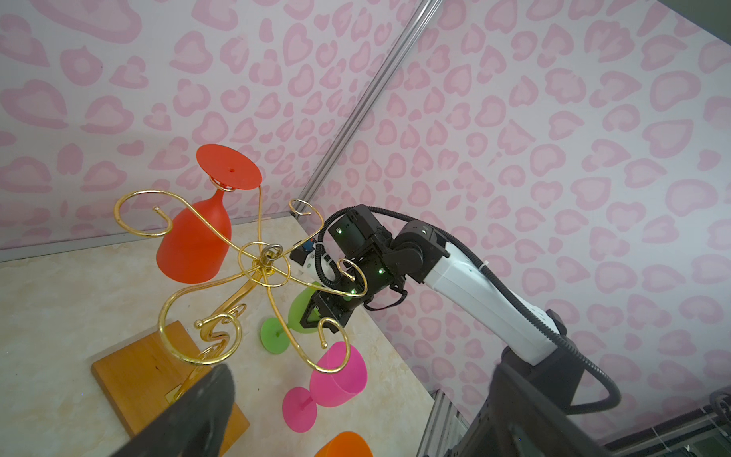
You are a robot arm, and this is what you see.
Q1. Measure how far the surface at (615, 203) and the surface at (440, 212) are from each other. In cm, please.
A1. 37.8 cm

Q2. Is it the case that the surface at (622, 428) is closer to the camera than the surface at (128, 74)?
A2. no

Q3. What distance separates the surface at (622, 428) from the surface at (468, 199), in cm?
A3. 61.5 cm

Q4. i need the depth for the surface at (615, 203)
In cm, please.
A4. 60.6 cm

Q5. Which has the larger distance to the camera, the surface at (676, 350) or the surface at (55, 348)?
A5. the surface at (676, 350)

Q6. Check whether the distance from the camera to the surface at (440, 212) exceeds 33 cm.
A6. yes

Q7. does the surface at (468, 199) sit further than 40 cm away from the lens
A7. yes

